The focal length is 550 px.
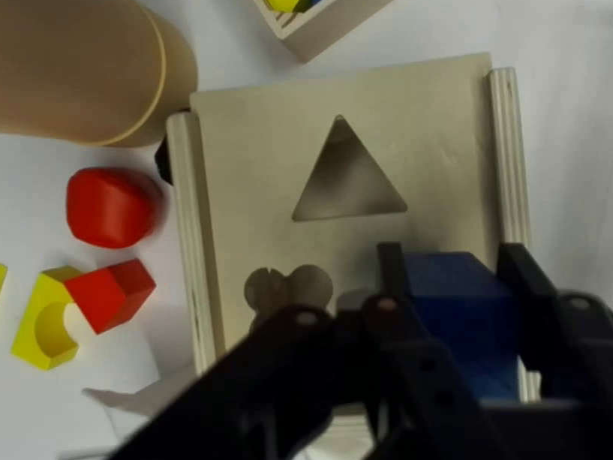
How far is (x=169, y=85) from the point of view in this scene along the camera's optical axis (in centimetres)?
33.1

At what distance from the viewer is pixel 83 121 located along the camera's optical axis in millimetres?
292

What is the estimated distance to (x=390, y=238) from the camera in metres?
0.22

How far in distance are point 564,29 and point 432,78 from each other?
161 mm

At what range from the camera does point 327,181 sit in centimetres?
22.8

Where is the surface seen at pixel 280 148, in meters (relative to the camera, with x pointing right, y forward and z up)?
(-0.011, 0.230, 0.034)

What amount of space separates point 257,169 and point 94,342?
0.23m

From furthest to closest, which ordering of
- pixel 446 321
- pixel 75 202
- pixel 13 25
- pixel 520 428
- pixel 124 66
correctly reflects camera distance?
pixel 75 202, pixel 124 66, pixel 13 25, pixel 446 321, pixel 520 428

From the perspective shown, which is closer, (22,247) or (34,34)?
(34,34)

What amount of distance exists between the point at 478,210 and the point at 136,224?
0.720 feet

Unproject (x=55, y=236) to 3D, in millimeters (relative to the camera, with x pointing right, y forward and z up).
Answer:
(-174, 398, -4)

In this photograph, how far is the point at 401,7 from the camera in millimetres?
338

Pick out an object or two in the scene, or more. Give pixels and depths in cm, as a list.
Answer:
- red rounded block [112, 208]: 34.5 cm
- red angular block [111, 294]: 35.0 cm

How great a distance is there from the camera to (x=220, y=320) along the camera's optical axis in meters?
0.24

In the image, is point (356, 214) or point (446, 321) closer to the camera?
point (446, 321)

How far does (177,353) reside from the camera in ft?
1.27

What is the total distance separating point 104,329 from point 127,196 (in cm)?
8.4

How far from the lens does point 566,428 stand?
8.9cm
